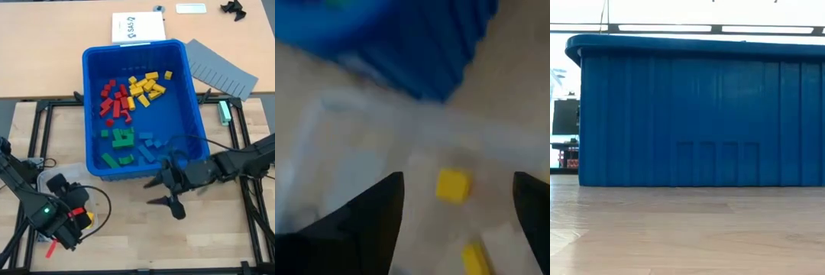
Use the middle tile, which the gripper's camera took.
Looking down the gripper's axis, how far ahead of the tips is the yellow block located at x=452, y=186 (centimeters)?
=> Estimated 14.1 cm.
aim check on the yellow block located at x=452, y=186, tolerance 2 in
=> no
